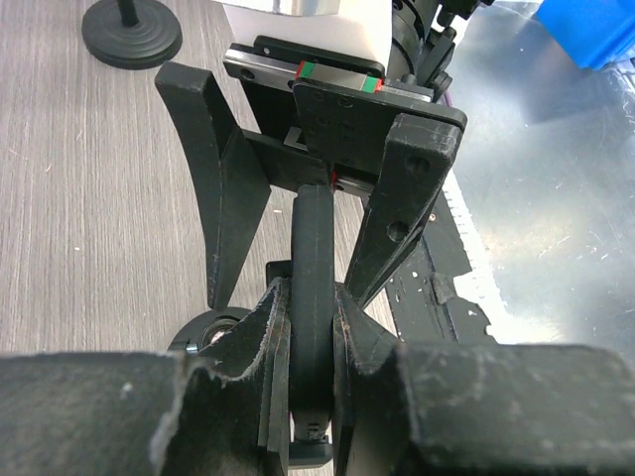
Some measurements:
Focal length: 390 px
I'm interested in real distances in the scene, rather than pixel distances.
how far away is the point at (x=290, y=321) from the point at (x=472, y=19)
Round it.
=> That's roughly 0.69 m.
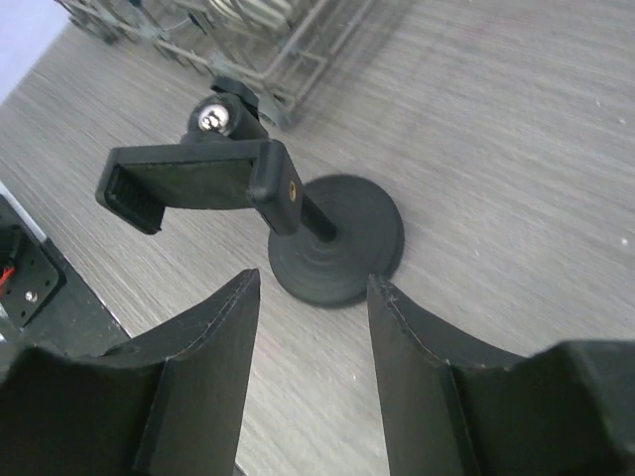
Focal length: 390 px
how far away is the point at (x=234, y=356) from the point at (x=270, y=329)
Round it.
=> That's roughly 0.21 m.
